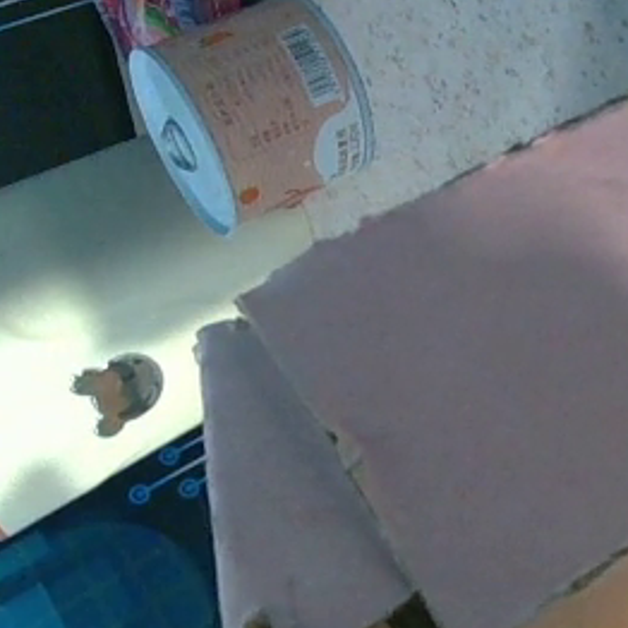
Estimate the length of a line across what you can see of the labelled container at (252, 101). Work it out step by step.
Actual span ≈ 6.9 cm
Edges: (221, 22), (295, 205)
Apparent span = sqrt((295 - 221)^2 + (205 - 22)^2) = 197 px
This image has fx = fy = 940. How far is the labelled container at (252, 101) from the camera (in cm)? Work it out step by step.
Depth = focal length * actual span / apparent span = 940 * 6.9 / 197 = 32.9 cm
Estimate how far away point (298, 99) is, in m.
0.333
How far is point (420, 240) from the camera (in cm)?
7.3
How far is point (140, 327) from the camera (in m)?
0.442
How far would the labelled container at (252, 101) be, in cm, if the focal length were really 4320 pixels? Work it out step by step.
Depth = focal length * actual span / apparent span = 4320 * 6.9 / 197 = 151.3 cm
